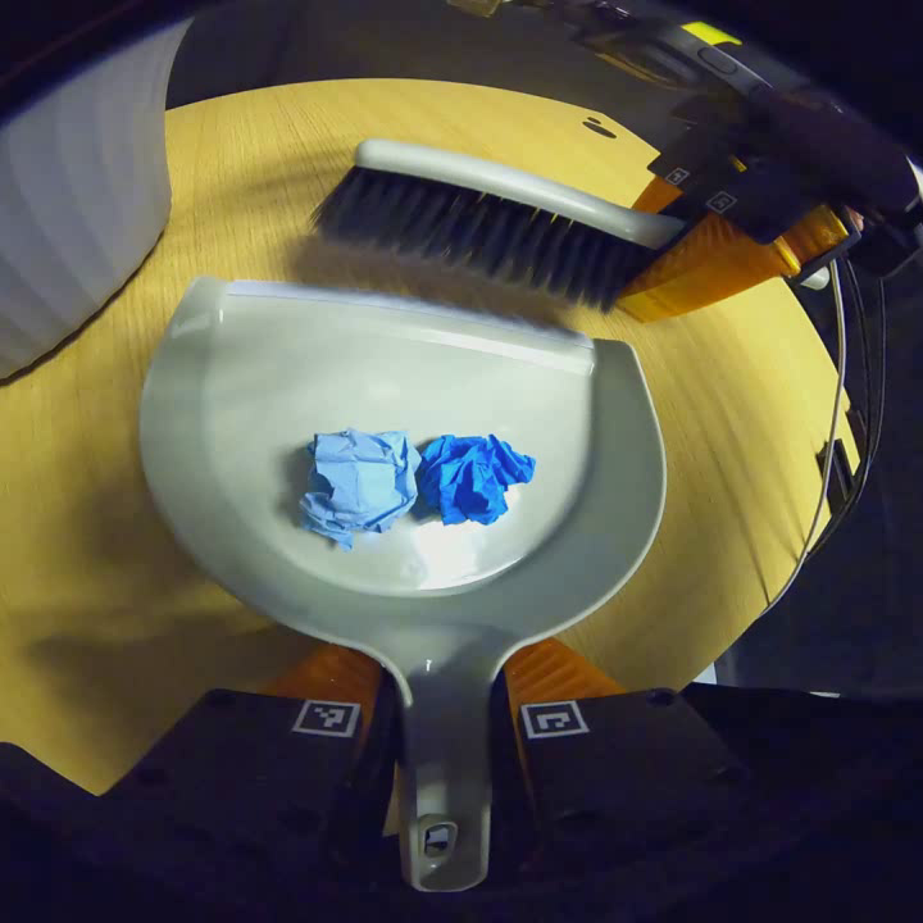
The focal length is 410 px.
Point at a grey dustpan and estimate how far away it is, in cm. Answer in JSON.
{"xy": [260, 423], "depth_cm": 14.2}
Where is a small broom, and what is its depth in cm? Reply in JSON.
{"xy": [492, 212], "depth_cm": 12.6}
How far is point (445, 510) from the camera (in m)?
0.14
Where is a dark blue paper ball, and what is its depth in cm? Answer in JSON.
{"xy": [469, 477], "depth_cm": 14.1}
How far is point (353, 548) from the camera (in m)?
0.14
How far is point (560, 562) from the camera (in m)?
0.15
